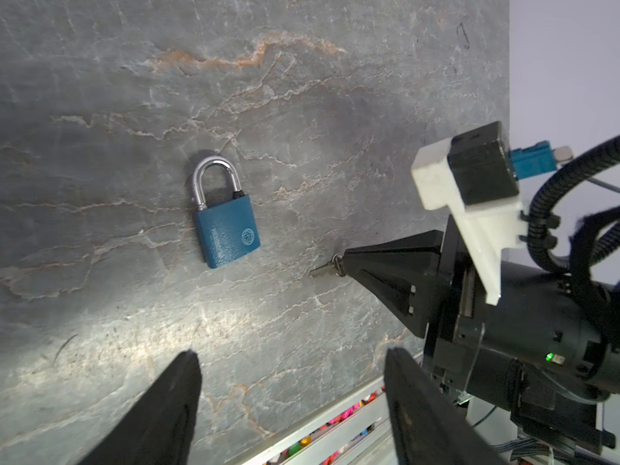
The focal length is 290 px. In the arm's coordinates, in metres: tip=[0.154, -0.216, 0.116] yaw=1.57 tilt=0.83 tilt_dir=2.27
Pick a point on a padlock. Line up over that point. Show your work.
Padlock: at (227, 234)
Going straight down, the gripper lands at: (172, 299)
Error right in the image ≈ 0.027 m
Error up in the image ≈ 0.036 m
Image right, in the arm's axes = (cos(yaw), sin(yaw)) = (cos(1.57), sin(1.57)) = (0.001, 1.000)
Image up, in the arm's axes = (-sin(yaw), cos(yaw)) = (-1.000, 0.001)
Move = error right × image right + error up × image up = 0.027 × (0.001, 1.000) + 0.036 × (-1.000, 0.001) = (-0.036, 0.027) m
Goal = tip + move = (0.154, -0.216) + (-0.036, 0.027) = (0.118, -0.189) m
Distance to move = √((-0.036)² + 0.027²) = 0.045 m
Already lined up (within 0.02 m)? 0.045 ≥ 0.02, so no
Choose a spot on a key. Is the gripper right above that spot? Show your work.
Key: at (324, 268)
Going straight down, the gripper lands at: (172, 299)
Error right in the image ≈ 0.127 m
Error up in the image ≈ 0.003 m
Image right, in the arm's axes = (cos(yaw), sin(yaw)) = (cos(1.57), sin(1.57)) = (0.001, 1.000)
Image up, in the arm's axes = (-sin(yaw), cos(yaw)) = (-1.000, 0.001)
Move = error right × image right + error up × image up = 0.127 × (0.001, 1.000) + 0.003 × (-1.000, 0.001) = (-0.003, 0.127) m
Goal = tip + move = (0.154, -0.216) + (-0.003, 0.127) = (0.151, -0.089) m
Distance to move = √((-0.003)² + 0.127²) = 0.127 m
Lined up (within 0.02 m)? 0.127 ≥ 0.02, so no
